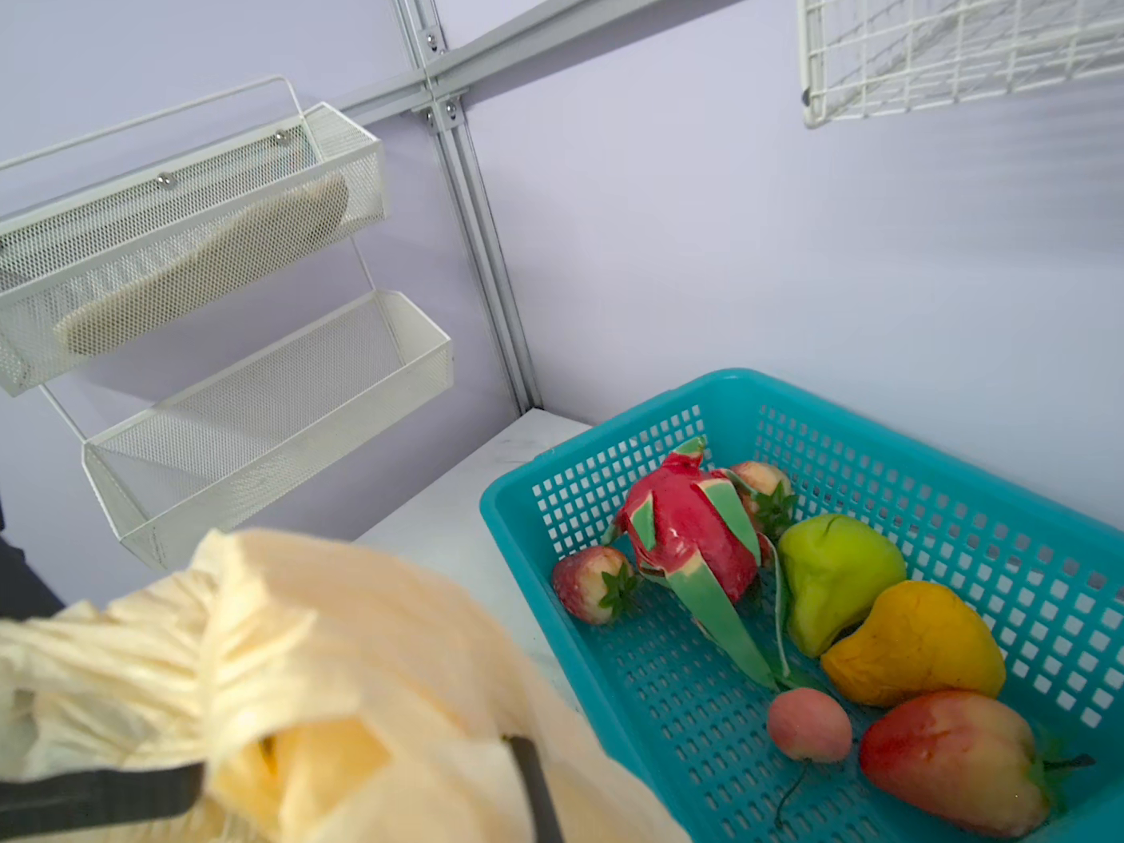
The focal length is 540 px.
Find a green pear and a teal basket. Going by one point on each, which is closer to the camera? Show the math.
Green pear: pixel (843, 563), depth ≈ 34.1 cm
Teal basket: pixel (1088, 633), depth ≈ 26.8 cm
Comparison: 26.8 < 34.1
Closer: teal basket
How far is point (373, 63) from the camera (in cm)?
57.1
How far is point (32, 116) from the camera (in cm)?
43.5
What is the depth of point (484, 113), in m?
0.593
